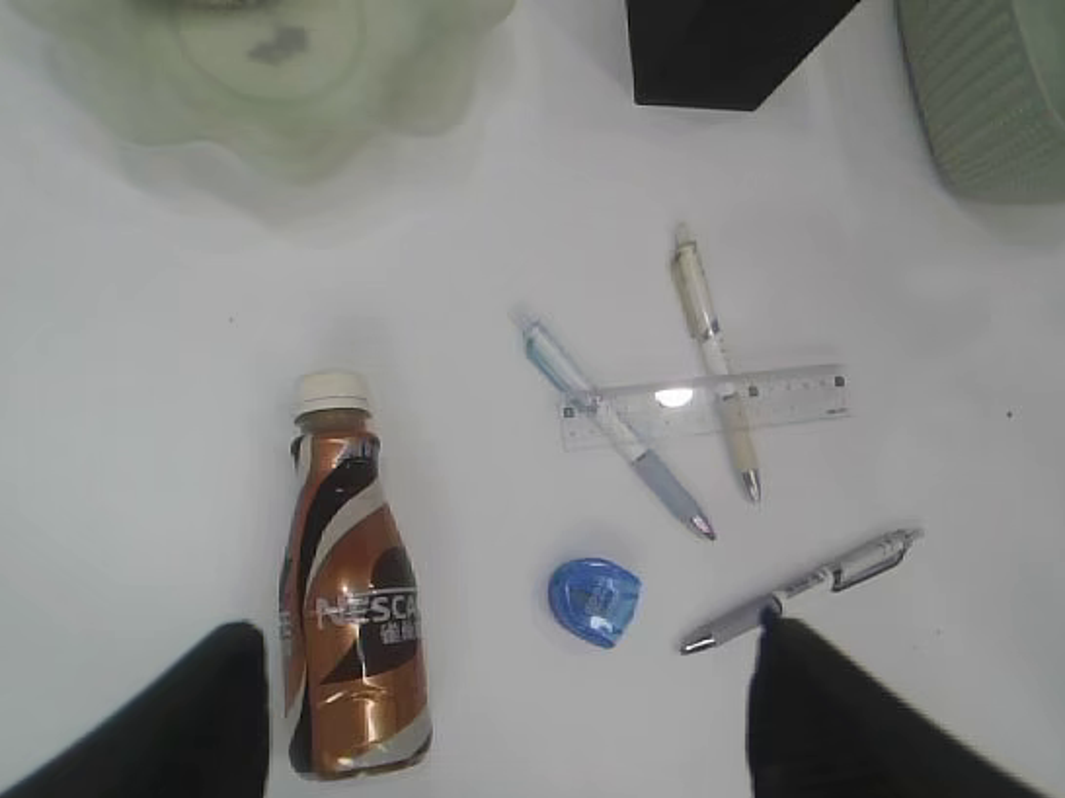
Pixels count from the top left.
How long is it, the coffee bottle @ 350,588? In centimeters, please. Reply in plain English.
16.1cm, roughly.
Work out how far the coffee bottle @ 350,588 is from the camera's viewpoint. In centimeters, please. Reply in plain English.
Around 37.8cm.
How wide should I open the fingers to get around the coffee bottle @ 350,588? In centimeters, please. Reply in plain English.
My estimate is 5.3cm.
